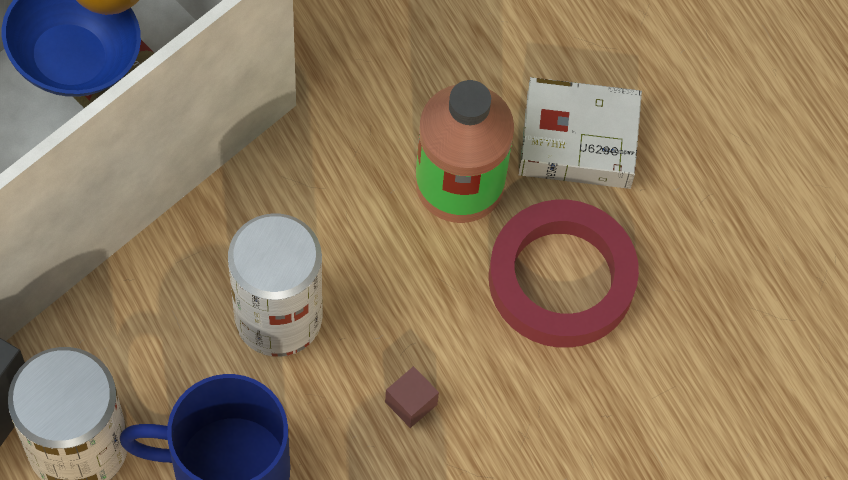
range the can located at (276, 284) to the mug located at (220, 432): 0.14 meters
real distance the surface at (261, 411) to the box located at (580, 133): 0.33 meters
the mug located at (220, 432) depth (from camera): 1.61 meters
